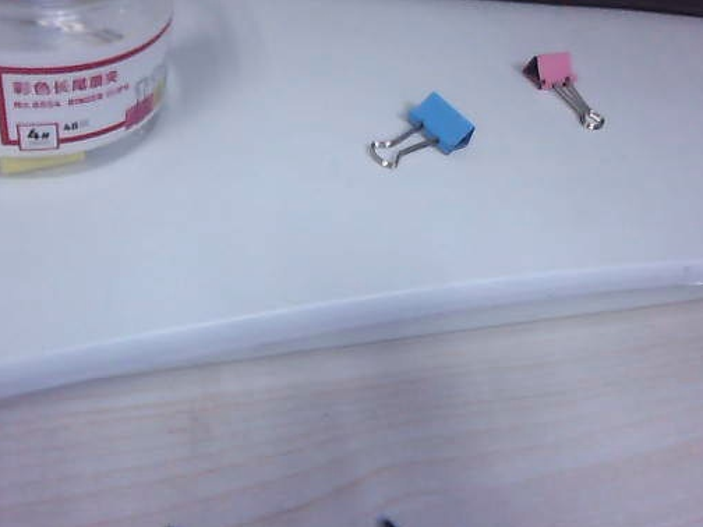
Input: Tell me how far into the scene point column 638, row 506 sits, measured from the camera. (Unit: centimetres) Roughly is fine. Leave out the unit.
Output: 26
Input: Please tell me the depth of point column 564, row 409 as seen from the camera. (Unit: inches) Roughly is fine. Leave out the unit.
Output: 11
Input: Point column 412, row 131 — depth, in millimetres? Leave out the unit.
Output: 268
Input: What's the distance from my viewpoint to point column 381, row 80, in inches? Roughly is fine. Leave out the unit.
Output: 11
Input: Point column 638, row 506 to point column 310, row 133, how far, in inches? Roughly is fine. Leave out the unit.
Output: 8
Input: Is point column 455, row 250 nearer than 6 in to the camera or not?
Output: No
